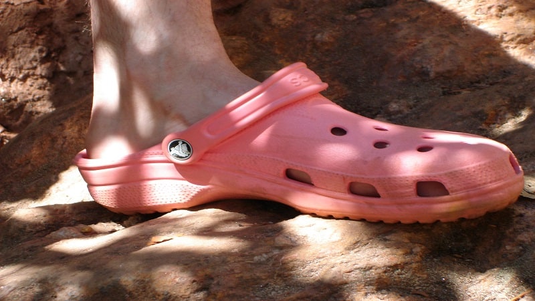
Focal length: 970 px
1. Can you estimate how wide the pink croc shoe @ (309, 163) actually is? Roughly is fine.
approx. 9 cm
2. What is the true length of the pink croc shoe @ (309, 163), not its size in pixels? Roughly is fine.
approx. 29 cm
